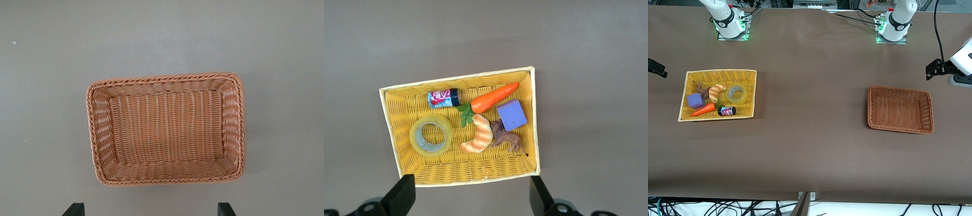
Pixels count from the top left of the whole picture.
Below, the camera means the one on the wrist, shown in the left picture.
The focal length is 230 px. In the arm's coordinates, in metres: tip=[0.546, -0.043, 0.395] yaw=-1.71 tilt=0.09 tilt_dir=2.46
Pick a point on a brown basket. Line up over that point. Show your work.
Brown basket: pixel (95, 132)
Going straight down, the gripper lands at: (170, 120)
Error right in the image ~ -0.165 m
Error up in the image ~ -0.013 m
Image right, in the arm's axes = (cos(yaw), sin(yaw)) = (cos(-1.71), sin(-1.71)) = (-0.139, -0.990)
Image up, in the arm's axes = (-sin(yaw), cos(yaw)) = (0.990, -0.139)
Move = error right * image right + error up * image up = -0.165 * (-0.139, -0.990) + (-0.013) * (0.990, -0.139) = (0.010, 0.165) m
Goal = tip + move = (0.546, -0.043) + (0.010, 0.165) = (0.556, 0.122) m
Length of the move = sqrt(0.010**2 + 0.165**2) = 0.165 m
Already lined up (within 0.02 m)? 0.165 >= 0.02, so no
